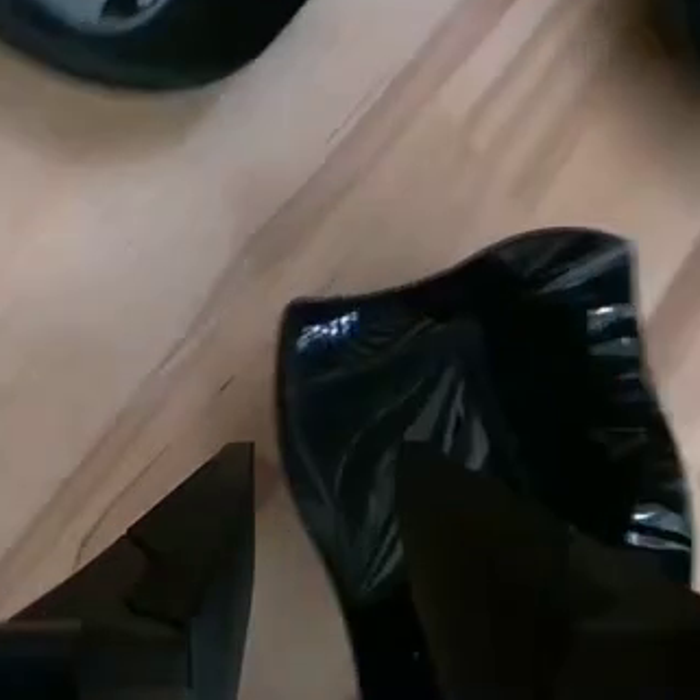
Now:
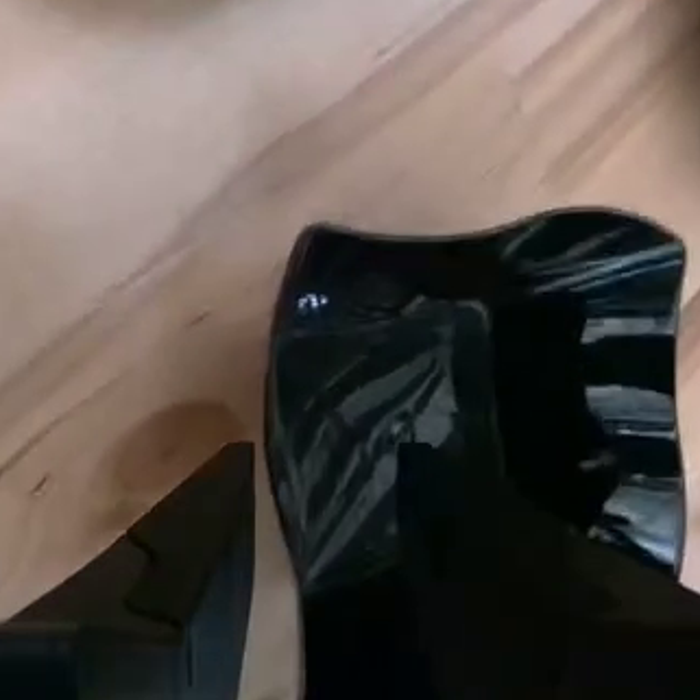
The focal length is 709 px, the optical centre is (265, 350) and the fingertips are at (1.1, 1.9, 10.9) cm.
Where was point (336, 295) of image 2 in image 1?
[330, 347]
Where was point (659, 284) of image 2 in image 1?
[620, 280]
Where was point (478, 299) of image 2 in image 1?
[470, 320]
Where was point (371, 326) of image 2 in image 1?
[365, 368]
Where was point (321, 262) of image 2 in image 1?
[306, 328]
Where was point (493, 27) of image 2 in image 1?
[431, 88]
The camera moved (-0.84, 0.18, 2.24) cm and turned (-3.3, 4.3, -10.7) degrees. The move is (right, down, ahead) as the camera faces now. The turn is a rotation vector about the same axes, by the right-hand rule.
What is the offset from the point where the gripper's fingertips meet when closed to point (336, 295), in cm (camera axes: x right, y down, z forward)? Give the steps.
In image 1: (330, 347)
Lens distortion: small
Corrected for the turn = (330, 347) rotated by (3.3, -4.3, 10.7) degrees = (280, 314)
Shift in x = 280 - 336 = -56 px
Pixels from centre = 280 - 265 = 15 px
Depth = (focal length × move right - pixels from centre × move ahead) / shift = (709 × (-0.84) - 15 × 2.24) / (-56) = (-595.56 - 33.6) / (-56) = -629.16 / (-56) = 11.2 cm
Right of the camera = (x - centre x) × depth / focal length = (336 - 265) × 11.2 / 709 = 1.1 cm
Down from the camera = (y - centre y) × depth / focal length = (295 - 350) × 11.2 / 709 = -0.9 cm
From the fingertips = (right, down, depth) - fingertips = (1.1, -0.9, 11.2) - (1.1, 1.9, 10.9) = (0.0, -2.8, 0.3) cm
Between the fingers? no
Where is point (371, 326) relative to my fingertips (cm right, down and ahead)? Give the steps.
In image 1: (365, 368)
Lens distortion: small
Corrected for the turn = (365, 368) rotated by (3.3, -4.3, 10.7) degrees = (310, 341)
Shift in x = 310 - 371 = -61 px
Pixels from centre = 310 - 265 = 45 px
Depth = (focal length × move right - pixels from centre × move ahead) / shift = (709 × (-0.84) - 45 × 2.24) / (-61) = (-595.56 - 100.8) / (-61) = -696.36 / (-61) = 11.4 cm
Right of the camera = (x - centre x) × depth / focal length = (371 - 265) × 11.4 / 709 = 1.7 cm
Down from the camera = (y - centre y) × depth / focal length = (326 - 350) × 11.4 / 709 = -0.4 cm
From the fingertips = (right, down, depth) - fingertips = (1.7, -0.4, 11.4) - (1.1, 1.9, 10.9) = (0.6, -2.3, 0.5) cm
Between the fingers? no
